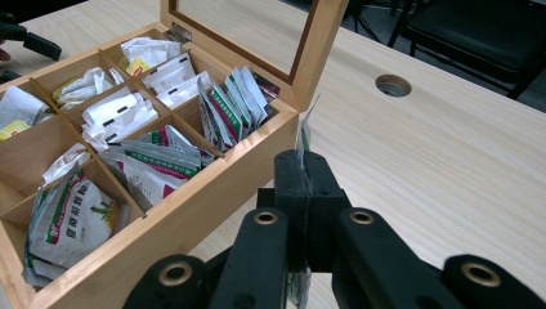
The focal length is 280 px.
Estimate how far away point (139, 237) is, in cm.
18.0
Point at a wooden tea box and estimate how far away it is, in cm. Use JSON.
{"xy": [165, 229], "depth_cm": 19.8}
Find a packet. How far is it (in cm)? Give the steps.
Pixel: (76, 218)
Endpoints: (39, 258), (101, 190)
Size in pixels = √((101 − 39)² + (258 − 190)²) = 92 px
Physical size ≈ 6.7 cm
Distance = focal length × physical size / size in pixels = 280 × 6.7 / 92 = 20.4 cm
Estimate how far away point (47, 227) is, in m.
0.173
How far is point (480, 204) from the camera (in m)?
0.281
